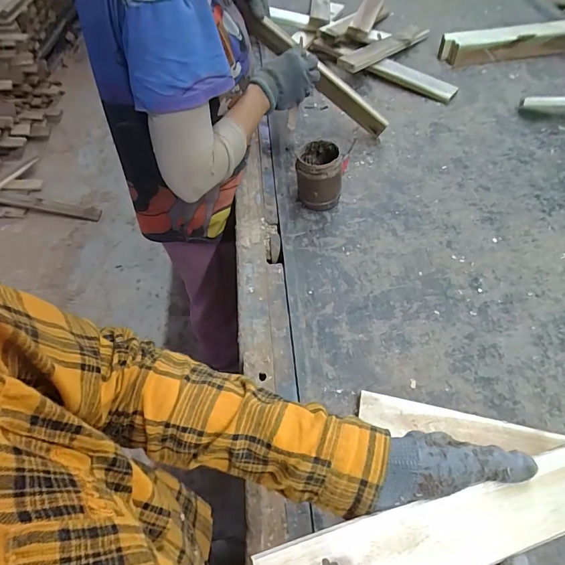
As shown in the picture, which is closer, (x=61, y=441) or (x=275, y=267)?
(x=61, y=441)

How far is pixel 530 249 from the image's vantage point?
612 mm

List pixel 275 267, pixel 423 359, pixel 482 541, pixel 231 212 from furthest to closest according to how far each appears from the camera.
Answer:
1. pixel 231 212
2. pixel 275 267
3. pixel 423 359
4. pixel 482 541

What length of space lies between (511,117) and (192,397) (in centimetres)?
84.6

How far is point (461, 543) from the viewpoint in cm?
26.4

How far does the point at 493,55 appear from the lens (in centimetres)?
92.5

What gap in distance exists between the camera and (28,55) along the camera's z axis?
79.80 inches

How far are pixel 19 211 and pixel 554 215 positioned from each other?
1964mm

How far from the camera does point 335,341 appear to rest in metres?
0.538

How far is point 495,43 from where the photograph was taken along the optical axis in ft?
2.977

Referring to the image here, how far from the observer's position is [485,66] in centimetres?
91.6

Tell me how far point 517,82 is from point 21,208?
6.246ft

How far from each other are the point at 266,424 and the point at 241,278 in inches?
13.10

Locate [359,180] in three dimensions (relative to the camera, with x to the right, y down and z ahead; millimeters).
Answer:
(137, -182, 707)

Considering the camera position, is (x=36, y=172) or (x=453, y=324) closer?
(x=453, y=324)

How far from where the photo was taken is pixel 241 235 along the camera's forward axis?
0.646 m

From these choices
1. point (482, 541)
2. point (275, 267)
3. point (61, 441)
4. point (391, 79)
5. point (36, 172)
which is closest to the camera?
point (61, 441)

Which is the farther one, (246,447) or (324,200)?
(324,200)

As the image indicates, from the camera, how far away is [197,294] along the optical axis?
3.225 feet

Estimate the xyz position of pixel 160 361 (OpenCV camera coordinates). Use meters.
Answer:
(-0.101, 0.066, 0.331)

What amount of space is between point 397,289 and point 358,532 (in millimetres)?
377

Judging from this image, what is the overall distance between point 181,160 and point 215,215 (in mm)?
177

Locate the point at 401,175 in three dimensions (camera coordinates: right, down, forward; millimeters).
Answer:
(215, -192, 712)
